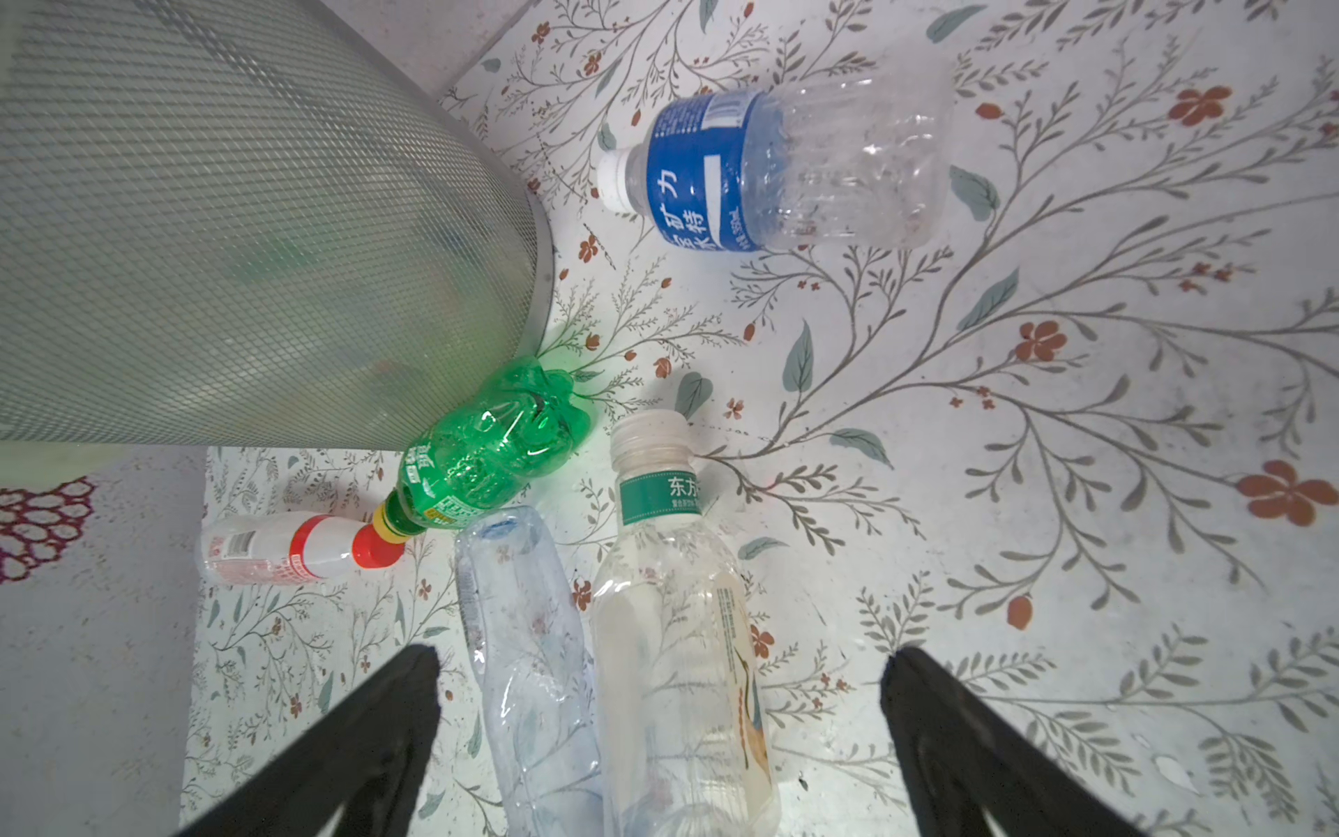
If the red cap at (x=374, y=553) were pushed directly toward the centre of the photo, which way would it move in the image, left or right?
Right.
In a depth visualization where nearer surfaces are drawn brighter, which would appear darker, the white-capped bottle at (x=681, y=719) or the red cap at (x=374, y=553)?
The red cap.
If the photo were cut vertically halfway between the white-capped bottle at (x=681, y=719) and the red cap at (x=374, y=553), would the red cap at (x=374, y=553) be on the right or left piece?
Left.
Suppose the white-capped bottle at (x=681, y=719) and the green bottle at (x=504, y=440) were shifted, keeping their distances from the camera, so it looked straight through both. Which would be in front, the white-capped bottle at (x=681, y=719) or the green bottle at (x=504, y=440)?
The white-capped bottle.
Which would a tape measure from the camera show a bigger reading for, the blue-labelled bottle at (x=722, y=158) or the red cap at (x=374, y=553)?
The red cap.
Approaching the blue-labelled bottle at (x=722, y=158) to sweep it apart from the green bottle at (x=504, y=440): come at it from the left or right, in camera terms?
Left.
